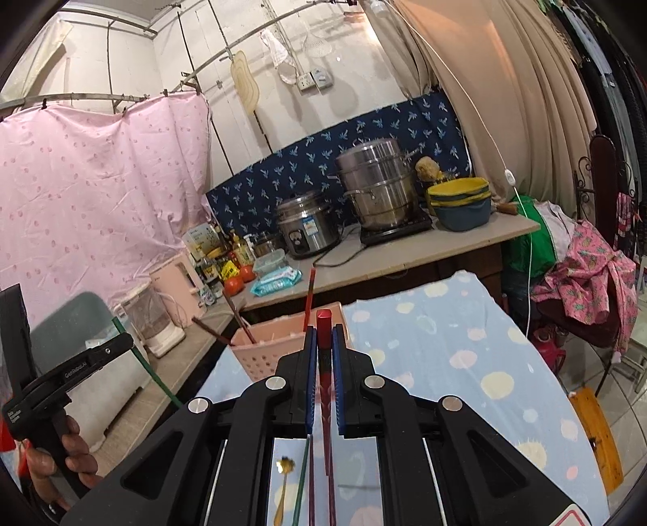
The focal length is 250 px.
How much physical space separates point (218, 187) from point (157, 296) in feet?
2.70

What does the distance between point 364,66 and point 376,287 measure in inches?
46.63

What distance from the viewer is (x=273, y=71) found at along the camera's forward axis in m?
1.08

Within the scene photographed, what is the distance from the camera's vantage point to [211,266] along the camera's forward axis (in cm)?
113.9

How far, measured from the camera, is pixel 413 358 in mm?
407

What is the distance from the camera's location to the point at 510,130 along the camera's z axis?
2.546 feet

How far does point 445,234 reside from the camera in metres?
0.79

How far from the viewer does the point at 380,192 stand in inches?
33.37

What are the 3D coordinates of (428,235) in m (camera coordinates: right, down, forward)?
(0.370, -0.130, 0.840)

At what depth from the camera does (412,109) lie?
3.205ft

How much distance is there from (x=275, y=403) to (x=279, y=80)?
1.55 metres

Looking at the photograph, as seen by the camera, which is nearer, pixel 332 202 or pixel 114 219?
pixel 114 219

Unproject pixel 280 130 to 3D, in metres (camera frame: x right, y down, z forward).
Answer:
(-0.251, -0.793, 1.237)

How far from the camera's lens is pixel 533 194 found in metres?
0.92

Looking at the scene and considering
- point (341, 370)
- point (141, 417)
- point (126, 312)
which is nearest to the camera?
point (341, 370)

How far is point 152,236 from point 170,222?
0.19 m

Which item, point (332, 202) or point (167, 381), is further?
point (332, 202)
